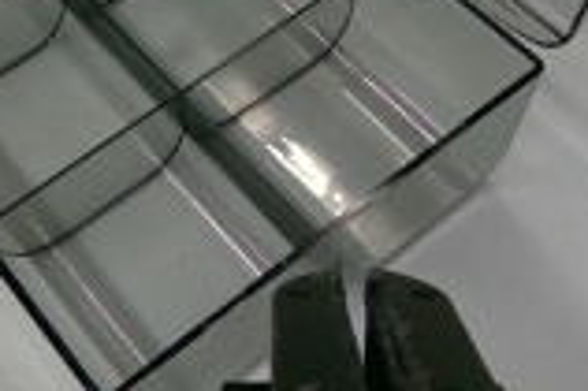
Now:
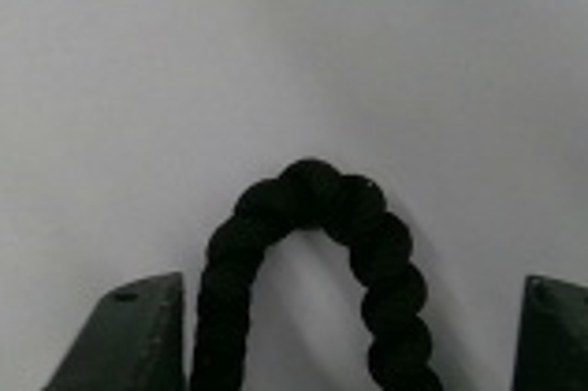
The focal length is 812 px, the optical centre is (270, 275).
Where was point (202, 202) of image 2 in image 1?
out of view
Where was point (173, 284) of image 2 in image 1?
on the gripper
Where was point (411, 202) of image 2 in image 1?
out of view
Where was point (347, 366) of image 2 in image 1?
out of view
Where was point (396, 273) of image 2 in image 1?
out of view
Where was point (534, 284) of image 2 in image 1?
on the gripper
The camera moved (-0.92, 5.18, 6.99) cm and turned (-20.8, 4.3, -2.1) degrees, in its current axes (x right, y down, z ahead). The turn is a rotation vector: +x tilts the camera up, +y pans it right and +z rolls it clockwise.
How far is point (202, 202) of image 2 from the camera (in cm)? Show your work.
Same point in image 1: out of view, so can't triangulate
Depth by eye: about 12.1 cm
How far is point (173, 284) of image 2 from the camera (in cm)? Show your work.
Same point in image 1: it moves with the camera, so can't triangulate
Depth by eye: about 9.5 cm
